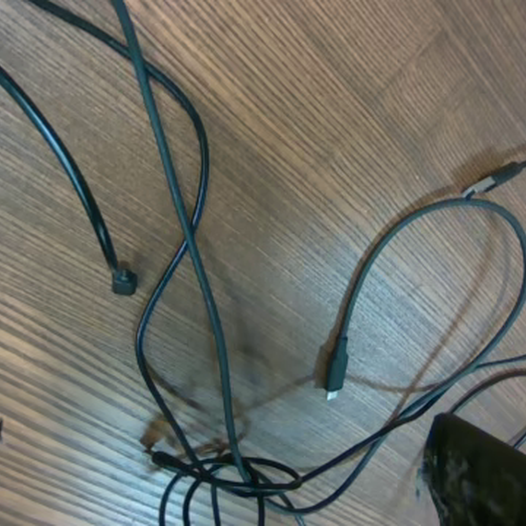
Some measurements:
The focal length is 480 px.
Operator: I need the approach-axis distance from the fingertips to the plug at (338, 358). Answer in m.
Robot: Counting only the direction the gripper points, the plug at (338, 358) is ahead of the jaw tips by 0.151 m.
Operator: In the photo, does the plug at (338, 358) appear to the left of the hand? True or false?
Robot: False
